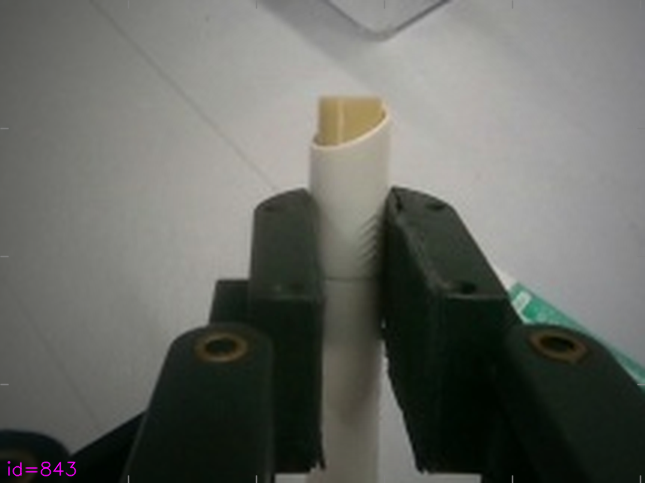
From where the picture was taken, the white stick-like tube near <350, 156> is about 91 millimetres away.
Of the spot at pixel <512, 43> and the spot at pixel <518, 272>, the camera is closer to the spot at pixel <518, 272>.
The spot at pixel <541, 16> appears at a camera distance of 281 millimetres.
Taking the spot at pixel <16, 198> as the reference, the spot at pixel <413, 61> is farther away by 39 millimetres.
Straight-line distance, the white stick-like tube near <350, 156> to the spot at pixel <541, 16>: 227 millimetres.
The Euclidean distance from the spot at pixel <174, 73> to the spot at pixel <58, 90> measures 47 millimetres.
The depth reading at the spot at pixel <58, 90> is 250 millimetres.
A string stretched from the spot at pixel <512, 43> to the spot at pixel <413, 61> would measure 44 millimetres.
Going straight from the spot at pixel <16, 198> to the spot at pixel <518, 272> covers 176 millimetres.
